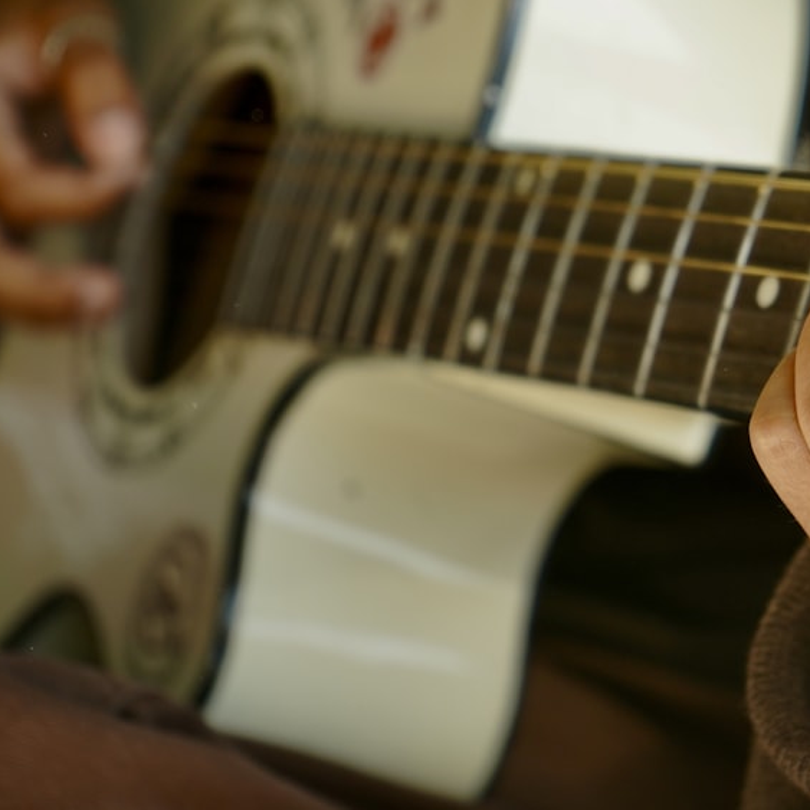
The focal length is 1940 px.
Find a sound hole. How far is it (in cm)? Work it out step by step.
Position in the image: (199, 228)
Endpoints: (144, 383), (253, 72)
Size in pixels = √((253 - 144)² + (383 - 72)²) = 330 px
Physical size ≈ 9.8 cm
Distance = focal length × physical size / size in pixels = 1940 × 9.8 / 330 = 57.6 cm
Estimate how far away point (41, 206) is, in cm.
58.7
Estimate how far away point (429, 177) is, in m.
0.484
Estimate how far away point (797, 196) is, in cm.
37.4
